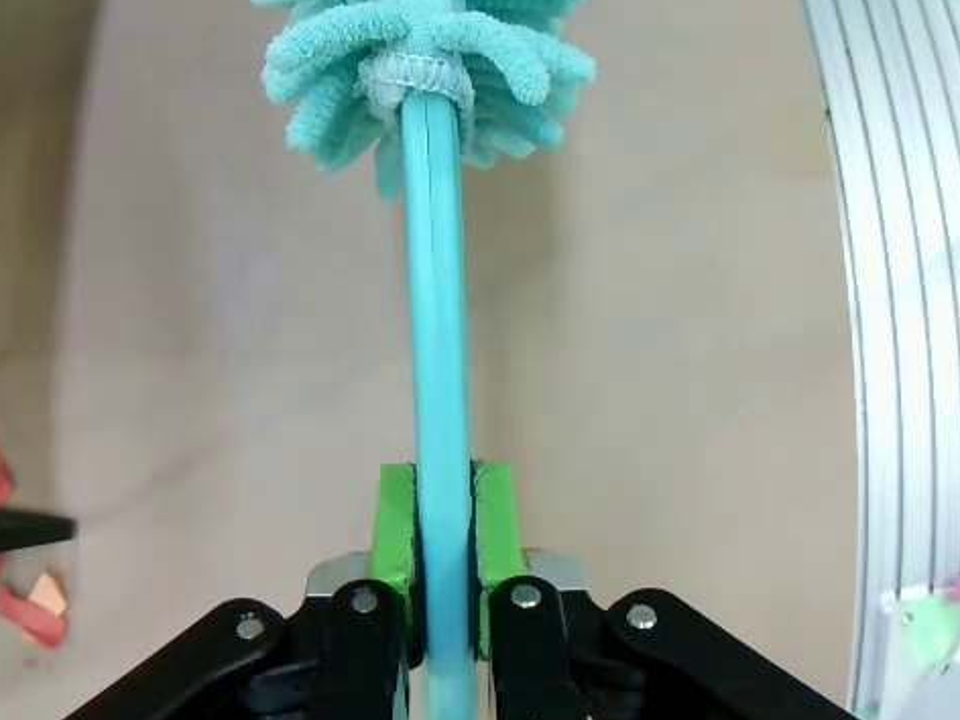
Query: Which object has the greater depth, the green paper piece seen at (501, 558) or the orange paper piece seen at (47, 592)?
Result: the orange paper piece
